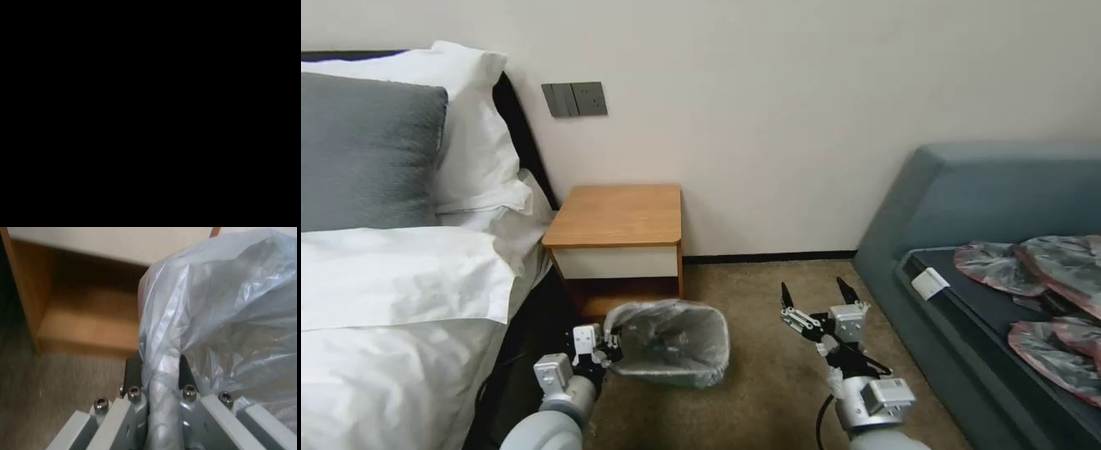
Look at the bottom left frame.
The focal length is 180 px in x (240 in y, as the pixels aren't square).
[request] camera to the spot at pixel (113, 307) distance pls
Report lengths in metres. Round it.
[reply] ~0.57 metres
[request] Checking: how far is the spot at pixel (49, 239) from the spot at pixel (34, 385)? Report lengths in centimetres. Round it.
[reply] ~30 centimetres
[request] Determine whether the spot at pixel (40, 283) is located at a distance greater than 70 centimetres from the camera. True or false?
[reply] false
